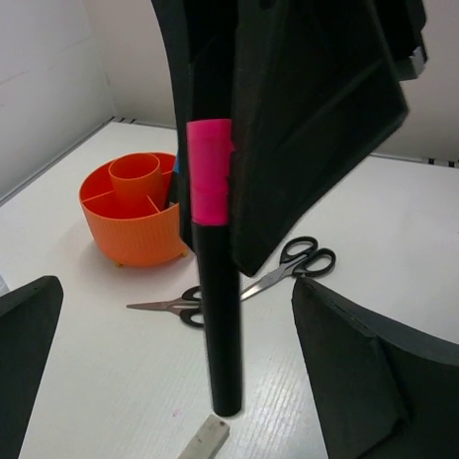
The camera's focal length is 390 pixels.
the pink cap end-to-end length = 0.03 meters
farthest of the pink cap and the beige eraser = the beige eraser
